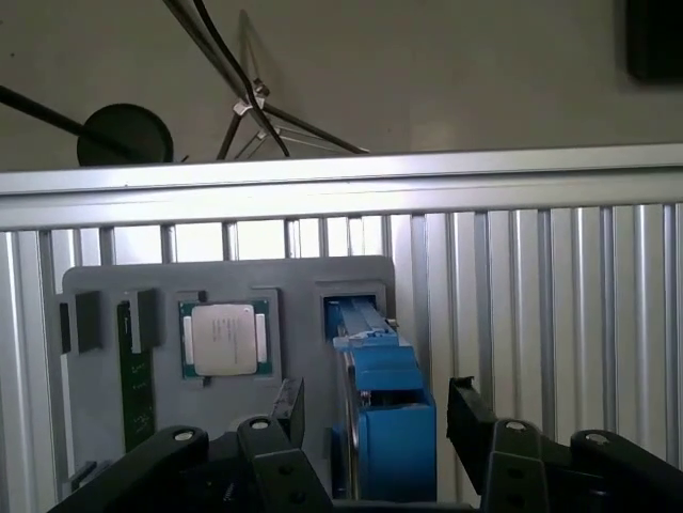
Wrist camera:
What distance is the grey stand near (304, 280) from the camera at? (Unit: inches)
10.4 inches

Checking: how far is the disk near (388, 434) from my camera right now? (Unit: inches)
4.4 inches

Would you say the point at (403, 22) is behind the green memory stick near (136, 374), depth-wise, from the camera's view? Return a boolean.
True

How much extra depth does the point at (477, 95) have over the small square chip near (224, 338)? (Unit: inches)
32.1 inches

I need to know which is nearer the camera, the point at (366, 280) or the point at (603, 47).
The point at (366, 280)

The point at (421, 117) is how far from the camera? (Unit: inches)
41.8 inches

